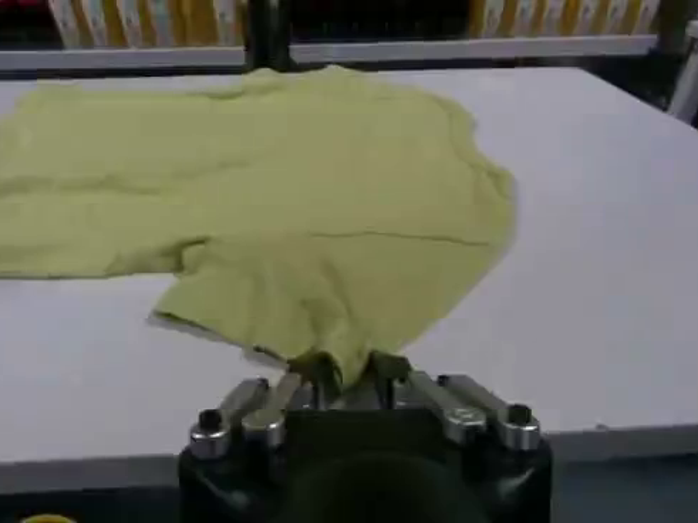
> How far does the camera sit from the spot at pixel <73, 323>? Use a full sentence.
The spot at pixel <73, 323> appears at a camera distance of 257 millimeters.
> Depth of the spot at pixel <206, 357> from the viewer? Use a full sentence.
The picture puts the spot at pixel <206, 357> at a depth of 240 millimeters.
> Does the spot at pixel <575, 293> appear closer to the camera than the spot at pixel <577, 206> in this picture? Return a boolean.
True
> What is the direct line distance between the spot at pixel <577, 206> and the spot at pixel <627, 418>? Use a full sentence.
The spot at pixel <577, 206> and the spot at pixel <627, 418> are 190 millimeters apart.
> With the spot at pixel <627, 418> as zero, what's the depth of the spot at pixel <506, 300>? Use a full sentence.
The spot at pixel <506, 300> is more remote from the camera than the spot at pixel <627, 418> by 60 millimeters.
> Please report the distance between the lens and the spot at pixel <519, 334>. Use a full sentence.
Measured from the camera, the spot at pixel <519, 334> is 256 millimeters away.
